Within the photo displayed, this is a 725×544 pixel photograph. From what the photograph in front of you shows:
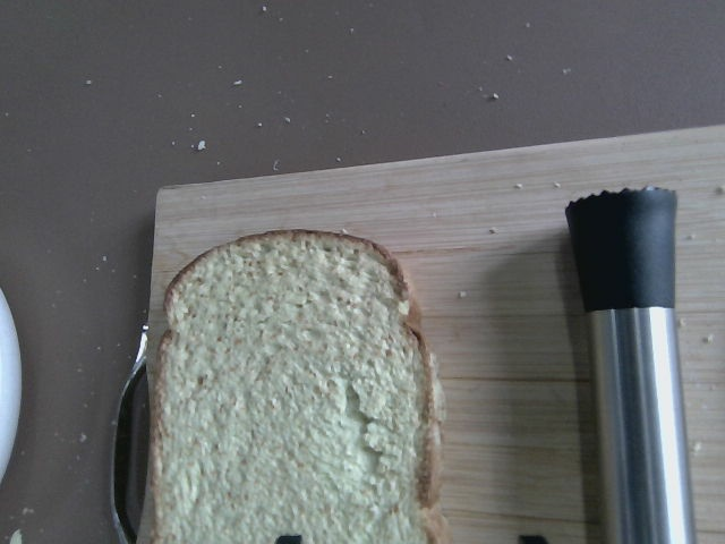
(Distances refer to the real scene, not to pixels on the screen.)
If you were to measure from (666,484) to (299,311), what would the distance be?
0.414 ft

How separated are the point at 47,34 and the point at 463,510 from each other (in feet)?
1.118

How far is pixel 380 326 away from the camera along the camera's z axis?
0.601 feet

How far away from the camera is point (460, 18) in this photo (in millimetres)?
233

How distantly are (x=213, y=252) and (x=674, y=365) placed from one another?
16.4 cm

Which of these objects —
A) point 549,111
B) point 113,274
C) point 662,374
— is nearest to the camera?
point 662,374

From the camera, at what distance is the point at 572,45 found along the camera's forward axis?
21.7 centimetres

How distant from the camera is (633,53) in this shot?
209mm

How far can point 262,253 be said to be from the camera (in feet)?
0.668

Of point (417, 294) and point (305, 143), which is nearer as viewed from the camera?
point (417, 294)

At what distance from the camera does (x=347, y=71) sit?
0.245 metres

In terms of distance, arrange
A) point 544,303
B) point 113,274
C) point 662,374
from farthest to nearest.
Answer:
point 113,274, point 544,303, point 662,374

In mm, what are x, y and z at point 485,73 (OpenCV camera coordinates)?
(52, -85, 226)

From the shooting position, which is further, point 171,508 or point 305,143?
point 305,143

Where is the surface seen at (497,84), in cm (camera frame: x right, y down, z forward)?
(5.7, -7.9, 22.3)

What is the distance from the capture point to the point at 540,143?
0.213 metres

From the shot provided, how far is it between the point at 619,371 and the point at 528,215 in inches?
2.55

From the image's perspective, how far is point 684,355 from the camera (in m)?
0.170

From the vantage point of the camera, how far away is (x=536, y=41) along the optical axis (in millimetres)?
221

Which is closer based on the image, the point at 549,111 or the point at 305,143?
the point at 549,111

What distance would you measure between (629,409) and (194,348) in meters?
0.152

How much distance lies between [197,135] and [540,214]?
173mm

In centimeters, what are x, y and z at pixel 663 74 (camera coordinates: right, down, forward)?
(11.7, -7.7, 20.5)
